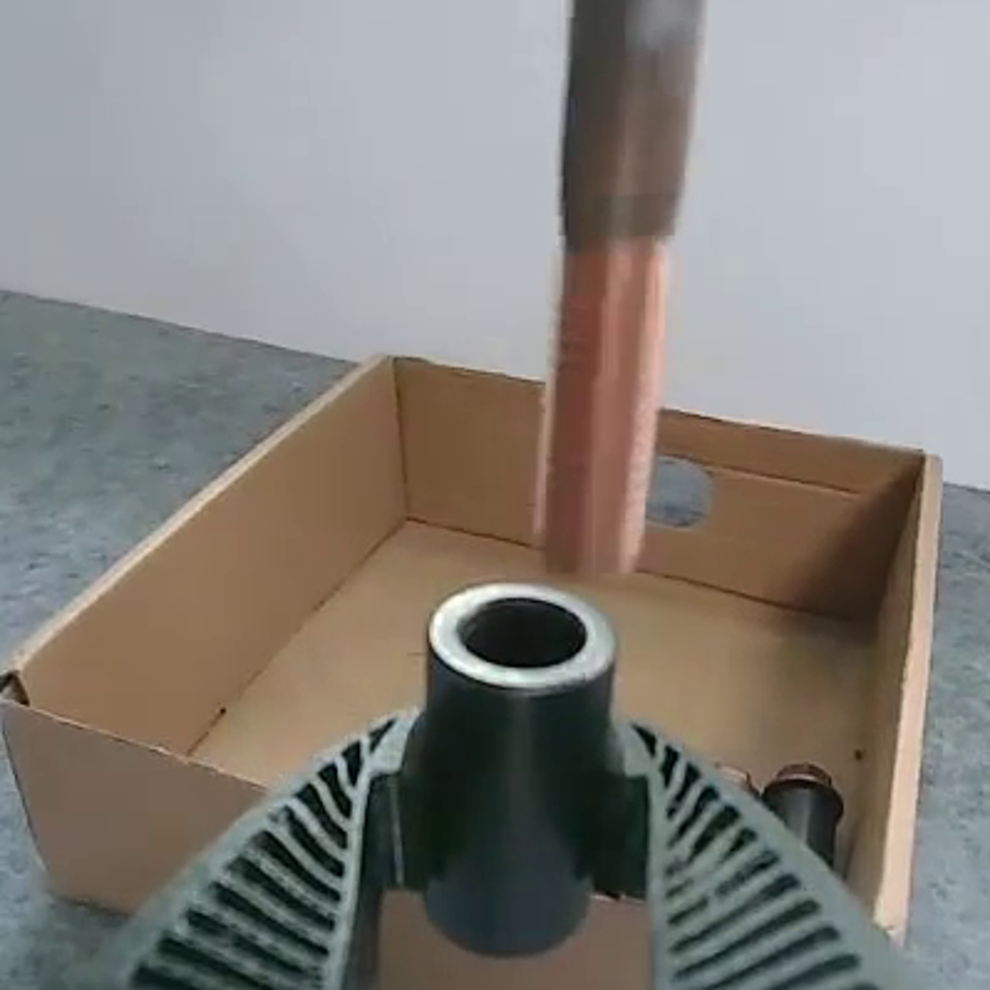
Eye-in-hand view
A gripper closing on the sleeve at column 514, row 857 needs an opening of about 1 in.
